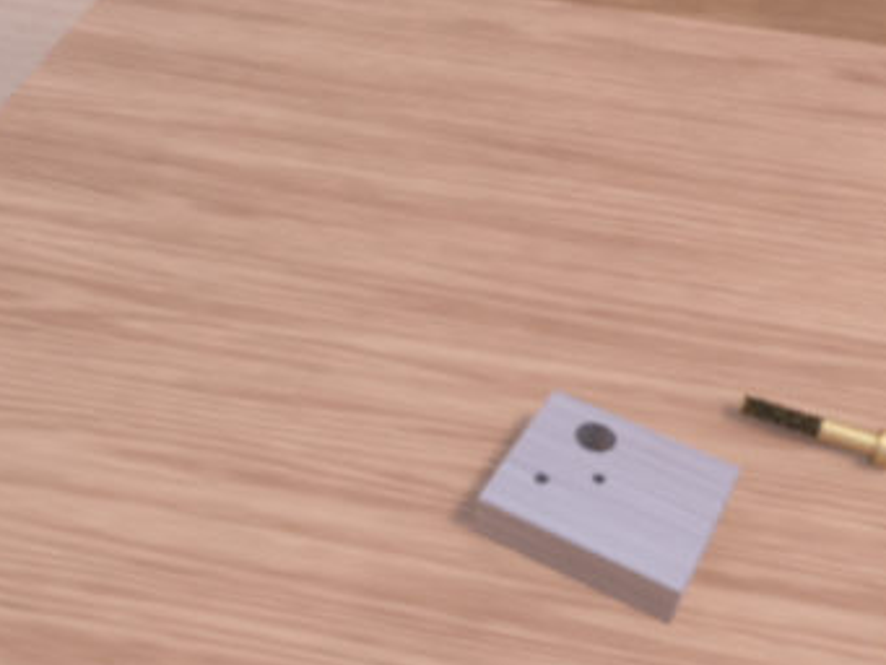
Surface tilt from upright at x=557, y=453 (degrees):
90
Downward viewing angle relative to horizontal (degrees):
40
